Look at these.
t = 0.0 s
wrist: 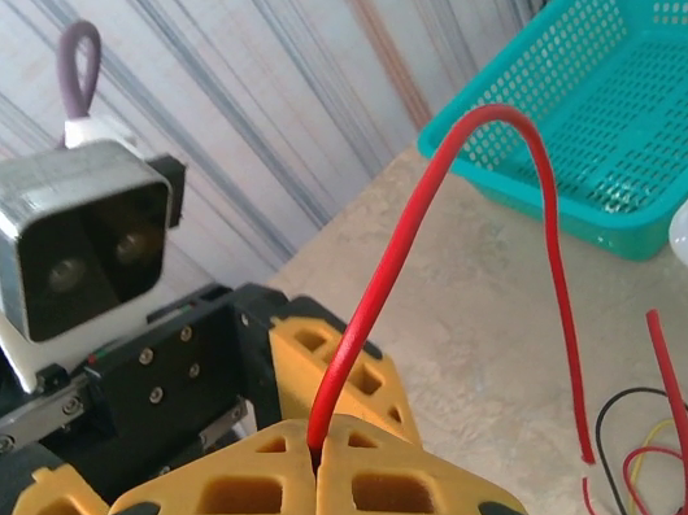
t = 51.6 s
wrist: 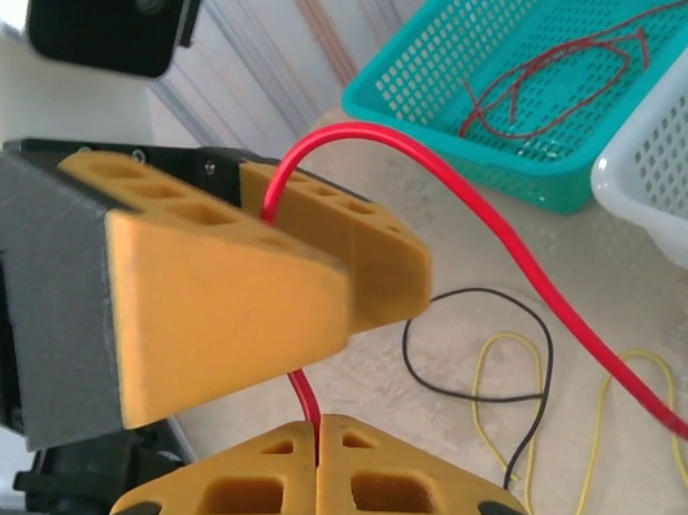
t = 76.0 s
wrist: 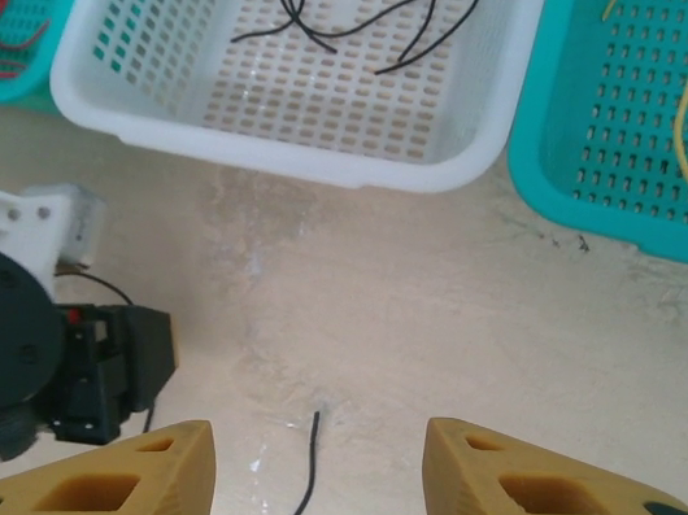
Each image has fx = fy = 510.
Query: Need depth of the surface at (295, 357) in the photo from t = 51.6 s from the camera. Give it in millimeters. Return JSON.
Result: {"estimate_mm": 85}
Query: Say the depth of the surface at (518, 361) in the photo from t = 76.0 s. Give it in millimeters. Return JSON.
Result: {"estimate_mm": 319}
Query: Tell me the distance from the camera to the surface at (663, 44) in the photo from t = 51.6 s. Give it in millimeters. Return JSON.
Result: {"estimate_mm": 501}
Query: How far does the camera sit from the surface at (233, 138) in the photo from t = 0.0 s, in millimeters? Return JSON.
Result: {"estimate_mm": 668}
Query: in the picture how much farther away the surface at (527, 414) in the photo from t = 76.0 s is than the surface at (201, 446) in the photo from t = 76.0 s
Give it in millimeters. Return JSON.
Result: {"estimate_mm": 227}
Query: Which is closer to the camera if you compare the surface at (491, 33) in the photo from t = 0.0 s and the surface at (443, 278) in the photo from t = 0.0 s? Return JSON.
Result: {"estimate": "surface at (443, 278) in the photo from t = 0.0 s"}
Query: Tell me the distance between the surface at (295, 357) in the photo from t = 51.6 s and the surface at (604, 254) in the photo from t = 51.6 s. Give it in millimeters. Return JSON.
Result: {"estimate_mm": 397}
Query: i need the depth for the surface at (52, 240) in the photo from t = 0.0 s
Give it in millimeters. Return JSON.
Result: {"estimate_mm": 113}
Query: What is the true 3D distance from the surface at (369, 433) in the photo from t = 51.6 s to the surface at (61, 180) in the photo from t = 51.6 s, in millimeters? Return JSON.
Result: {"estimate_mm": 67}
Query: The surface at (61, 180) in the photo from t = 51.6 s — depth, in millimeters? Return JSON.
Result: {"estimate_mm": 84}
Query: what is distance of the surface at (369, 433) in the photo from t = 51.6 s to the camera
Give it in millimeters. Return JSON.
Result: {"estimate_mm": 84}
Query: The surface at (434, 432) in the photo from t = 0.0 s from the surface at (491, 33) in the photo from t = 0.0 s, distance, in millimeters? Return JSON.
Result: {"estimate_mm": 629}
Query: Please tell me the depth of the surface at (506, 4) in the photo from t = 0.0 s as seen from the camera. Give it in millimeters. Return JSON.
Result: {"estimate_mm": 797}
